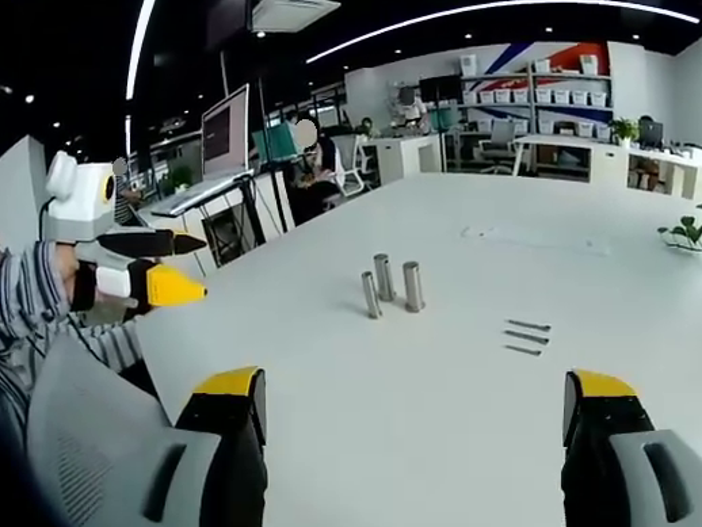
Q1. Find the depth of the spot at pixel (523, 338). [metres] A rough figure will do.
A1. 0.27 metres, roughly.

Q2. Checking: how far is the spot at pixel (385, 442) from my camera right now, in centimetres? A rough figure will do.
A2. 21 centimetres from the camera.

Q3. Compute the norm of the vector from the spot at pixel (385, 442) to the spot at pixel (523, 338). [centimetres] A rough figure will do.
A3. Roughly 19 centimetres.

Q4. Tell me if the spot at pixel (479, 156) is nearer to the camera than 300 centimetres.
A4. No

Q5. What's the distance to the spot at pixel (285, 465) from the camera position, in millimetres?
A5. 201 millimetres, roughly.

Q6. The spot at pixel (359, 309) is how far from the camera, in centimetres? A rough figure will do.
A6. That's 39 centimetres.

